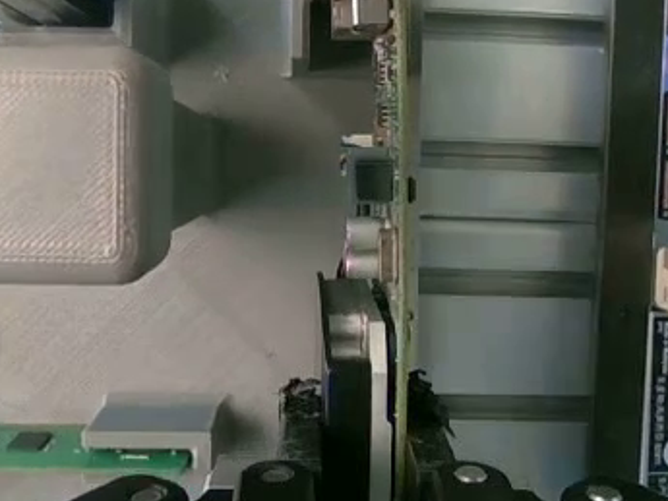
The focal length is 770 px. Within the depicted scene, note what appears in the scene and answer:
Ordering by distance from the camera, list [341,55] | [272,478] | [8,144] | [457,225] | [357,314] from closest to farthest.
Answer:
[8,144], [272,478], [357,314], [341,55], [457,225]

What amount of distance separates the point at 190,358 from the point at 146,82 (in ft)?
0.51

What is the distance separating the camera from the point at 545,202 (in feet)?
0.78

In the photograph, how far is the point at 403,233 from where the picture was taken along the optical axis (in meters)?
0.14

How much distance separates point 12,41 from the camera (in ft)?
0.61

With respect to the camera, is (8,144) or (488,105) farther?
(488,105)

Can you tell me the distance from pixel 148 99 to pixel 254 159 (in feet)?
0.45

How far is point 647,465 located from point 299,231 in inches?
4.91

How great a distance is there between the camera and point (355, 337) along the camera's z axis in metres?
0.14

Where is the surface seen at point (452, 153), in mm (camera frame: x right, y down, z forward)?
(37, -30, 235)

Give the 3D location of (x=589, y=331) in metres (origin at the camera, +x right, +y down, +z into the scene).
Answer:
(0.080, 0.025, 0.242)

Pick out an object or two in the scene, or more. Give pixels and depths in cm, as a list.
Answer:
- gpu [364, 296]: 15.0 cm

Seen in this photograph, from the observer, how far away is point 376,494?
136mm

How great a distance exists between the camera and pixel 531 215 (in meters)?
0.24

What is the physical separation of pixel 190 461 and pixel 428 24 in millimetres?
146

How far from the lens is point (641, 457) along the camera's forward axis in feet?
0.76

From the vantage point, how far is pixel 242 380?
23.6cm

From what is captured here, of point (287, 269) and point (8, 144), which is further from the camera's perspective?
point (287, 269)
